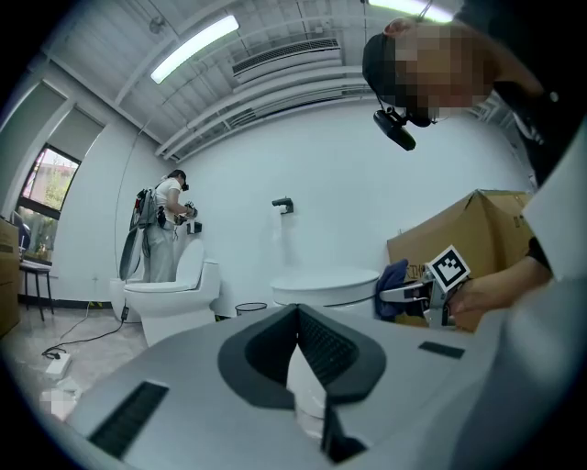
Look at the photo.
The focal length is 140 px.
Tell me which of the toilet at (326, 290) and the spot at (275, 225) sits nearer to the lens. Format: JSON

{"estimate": "toilet at (326, 290)"}

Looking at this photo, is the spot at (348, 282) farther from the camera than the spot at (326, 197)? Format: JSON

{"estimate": false}

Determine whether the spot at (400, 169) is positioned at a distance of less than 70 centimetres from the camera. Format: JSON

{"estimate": false}

